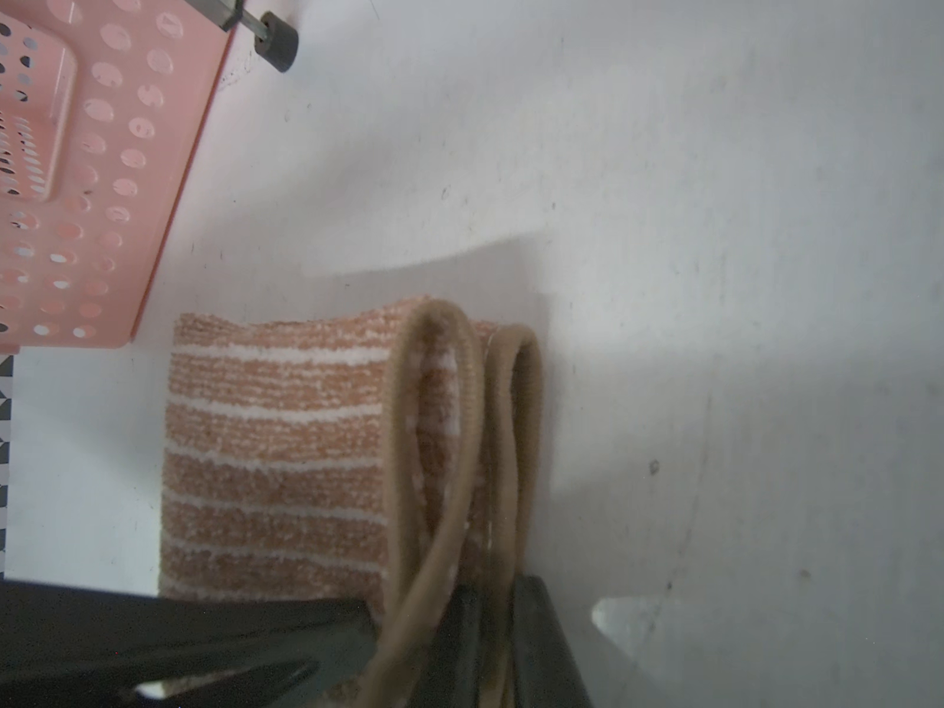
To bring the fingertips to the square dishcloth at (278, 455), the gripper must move two inches left, one inch up and one inch forward.
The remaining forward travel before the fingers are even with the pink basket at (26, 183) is five inches.
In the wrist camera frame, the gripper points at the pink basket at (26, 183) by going up.
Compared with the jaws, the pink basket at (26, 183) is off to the left.
